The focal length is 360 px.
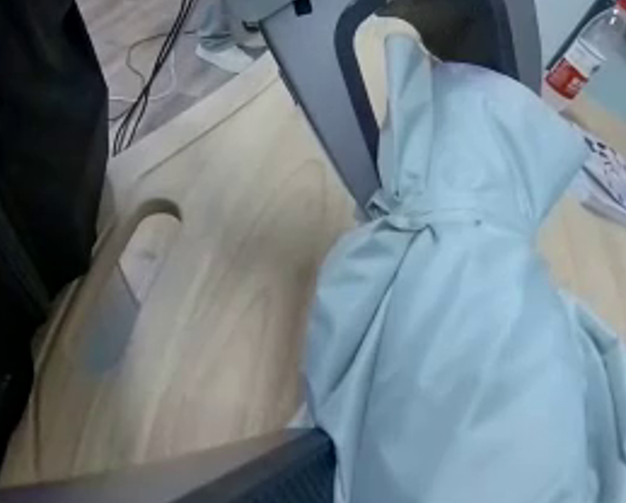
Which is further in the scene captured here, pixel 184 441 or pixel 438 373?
pixel 184 441

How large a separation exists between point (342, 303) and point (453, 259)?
0.035 m

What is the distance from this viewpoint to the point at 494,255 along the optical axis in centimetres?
9.3

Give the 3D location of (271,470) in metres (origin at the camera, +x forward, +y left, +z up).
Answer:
(0.073, 0.011, -0.044)

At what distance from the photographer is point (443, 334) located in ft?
0.277

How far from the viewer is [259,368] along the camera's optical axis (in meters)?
0.224

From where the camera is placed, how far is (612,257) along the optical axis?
0.331 meters

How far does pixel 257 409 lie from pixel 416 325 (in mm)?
151

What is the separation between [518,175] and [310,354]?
0.098 m

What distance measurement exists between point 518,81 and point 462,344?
127 mm

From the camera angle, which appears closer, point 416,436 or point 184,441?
point 416,436

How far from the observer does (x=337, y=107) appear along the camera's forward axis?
13.6 centimetres

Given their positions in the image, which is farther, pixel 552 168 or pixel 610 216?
pixel 610 216

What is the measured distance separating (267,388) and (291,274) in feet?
0.257

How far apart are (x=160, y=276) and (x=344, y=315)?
178 millimetres

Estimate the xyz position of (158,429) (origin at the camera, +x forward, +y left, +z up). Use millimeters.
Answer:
(198, 89, -92)

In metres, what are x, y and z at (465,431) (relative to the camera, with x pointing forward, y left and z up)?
(0.064, -0.028, -0.037)

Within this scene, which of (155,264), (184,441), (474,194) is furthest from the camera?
(155,264)

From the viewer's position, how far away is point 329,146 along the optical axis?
0.141 meters

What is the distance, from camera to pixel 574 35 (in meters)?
1.326

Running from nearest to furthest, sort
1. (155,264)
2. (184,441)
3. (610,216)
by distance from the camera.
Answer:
(184,441), (155,264), (610,216)

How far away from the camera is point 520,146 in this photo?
0.122 m

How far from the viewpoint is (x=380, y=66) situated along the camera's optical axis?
0.450m
